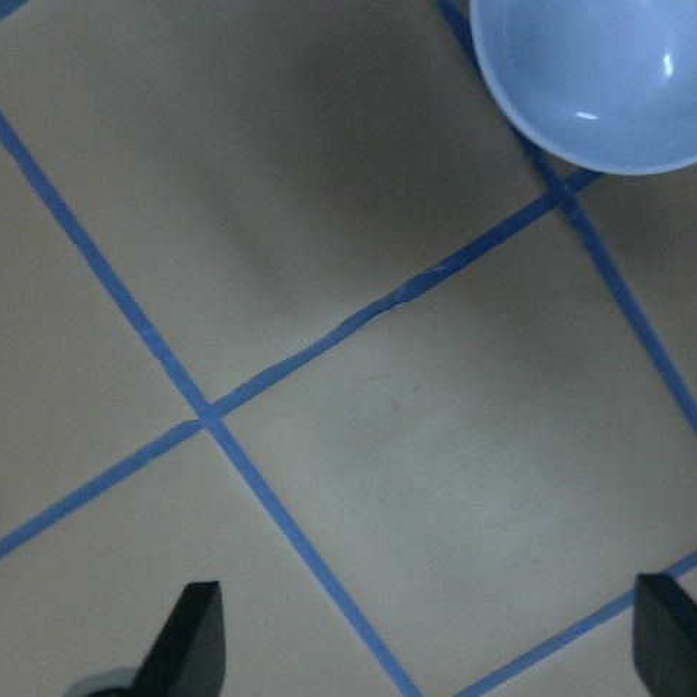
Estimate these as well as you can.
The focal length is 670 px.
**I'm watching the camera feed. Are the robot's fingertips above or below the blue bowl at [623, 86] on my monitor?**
below

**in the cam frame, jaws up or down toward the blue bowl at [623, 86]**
up

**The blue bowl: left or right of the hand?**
right

